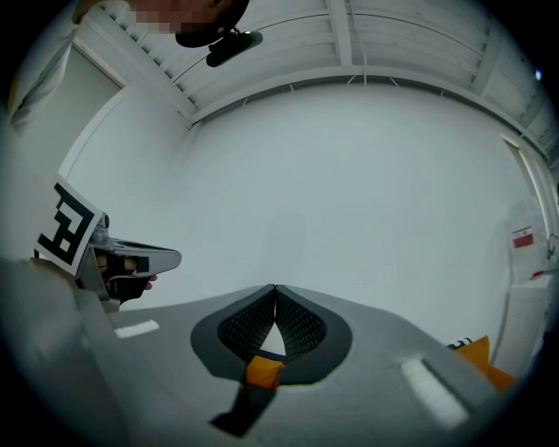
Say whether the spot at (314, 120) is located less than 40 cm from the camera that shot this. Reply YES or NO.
NO
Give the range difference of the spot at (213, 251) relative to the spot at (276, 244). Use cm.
10.9 cm farther.
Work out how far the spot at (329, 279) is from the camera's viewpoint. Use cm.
Maybe 49.2 cm.
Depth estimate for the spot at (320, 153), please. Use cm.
The spot at (320, 153) sits about 68.7 cm away.
